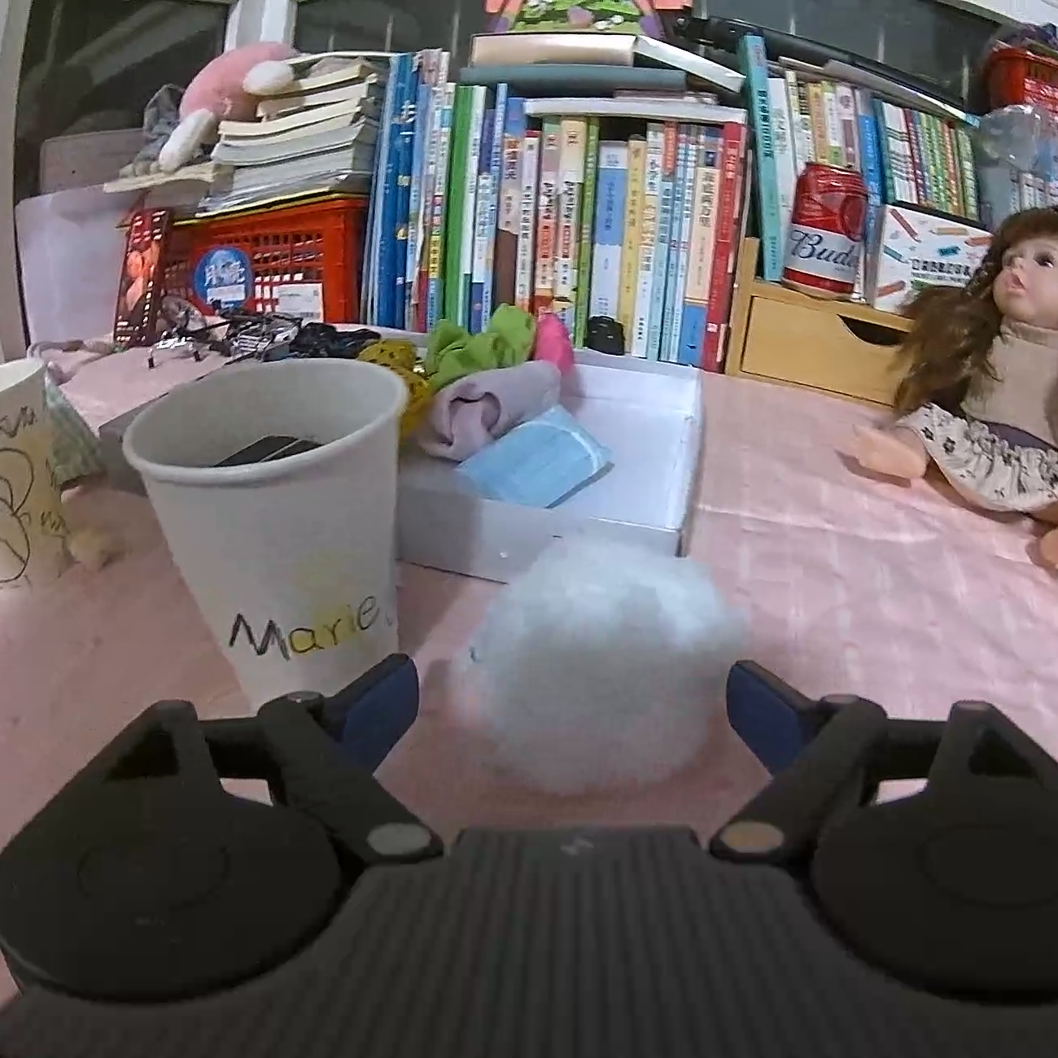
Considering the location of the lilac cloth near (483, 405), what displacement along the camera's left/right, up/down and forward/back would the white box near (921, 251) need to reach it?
0.34 m left; 0.18 m down; 0.14 m back
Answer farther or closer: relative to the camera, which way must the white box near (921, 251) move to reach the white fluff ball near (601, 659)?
closer
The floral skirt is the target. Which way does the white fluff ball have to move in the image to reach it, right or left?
right
